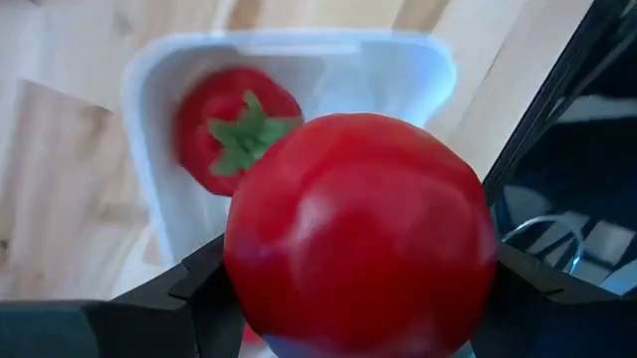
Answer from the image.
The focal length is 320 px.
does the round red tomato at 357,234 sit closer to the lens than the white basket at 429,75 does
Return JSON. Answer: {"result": true}
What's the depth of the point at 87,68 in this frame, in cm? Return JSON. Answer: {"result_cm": 17.9}
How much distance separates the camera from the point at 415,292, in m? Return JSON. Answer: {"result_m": 0.066}
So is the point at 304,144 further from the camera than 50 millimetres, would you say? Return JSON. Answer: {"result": true}
